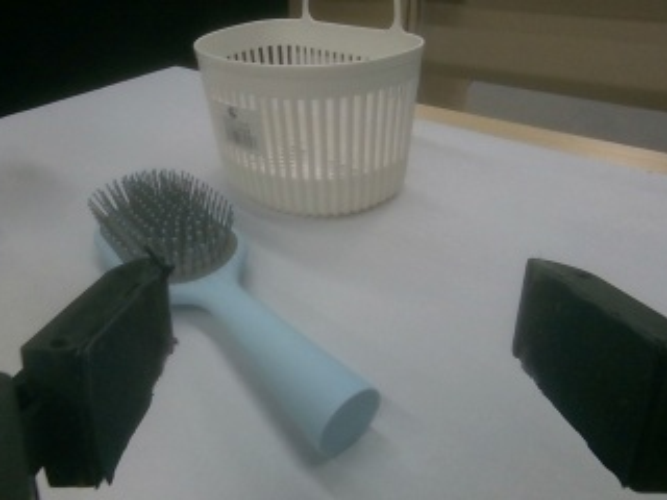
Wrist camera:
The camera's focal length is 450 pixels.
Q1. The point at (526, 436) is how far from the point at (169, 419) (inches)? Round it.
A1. 6 inches.

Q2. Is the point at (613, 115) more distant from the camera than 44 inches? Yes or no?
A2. Yes.

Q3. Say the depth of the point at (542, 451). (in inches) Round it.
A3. 7 inches.

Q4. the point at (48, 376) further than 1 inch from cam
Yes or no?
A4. Yes.

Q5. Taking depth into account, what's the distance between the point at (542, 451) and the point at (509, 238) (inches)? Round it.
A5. 6 inches.

